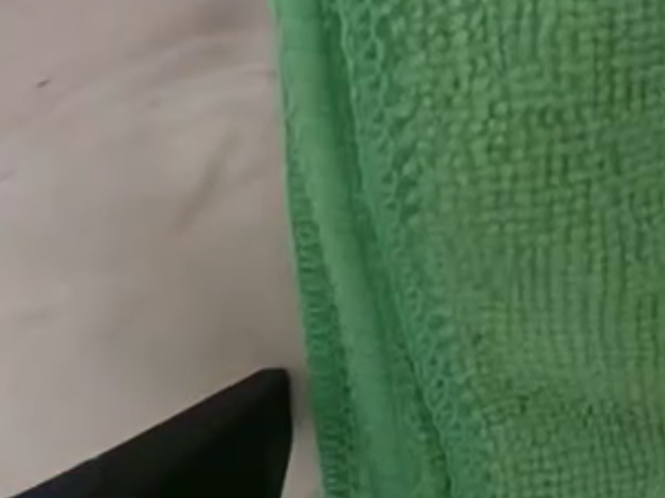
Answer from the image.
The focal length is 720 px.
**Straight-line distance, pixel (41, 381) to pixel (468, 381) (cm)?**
roughly 5.9 cm

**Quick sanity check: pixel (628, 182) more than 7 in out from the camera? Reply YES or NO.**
NO.

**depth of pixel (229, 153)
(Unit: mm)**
I'd say 95 mm.

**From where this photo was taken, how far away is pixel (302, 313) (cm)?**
The camera is 9.9 cm from pixel (302, 313).

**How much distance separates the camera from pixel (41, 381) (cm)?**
About 10.5 cm from the camera.

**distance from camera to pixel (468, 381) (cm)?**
The camera is 9.5 cm from pixel (468, 381).

